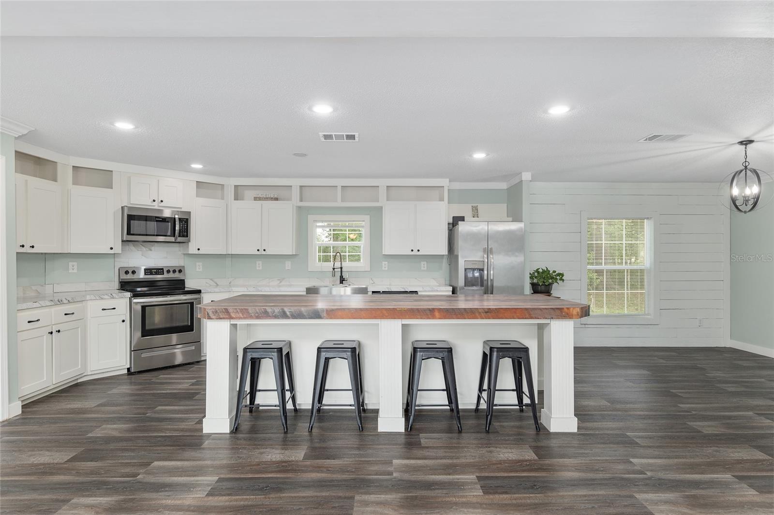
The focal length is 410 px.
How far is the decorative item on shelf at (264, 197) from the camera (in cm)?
587.0
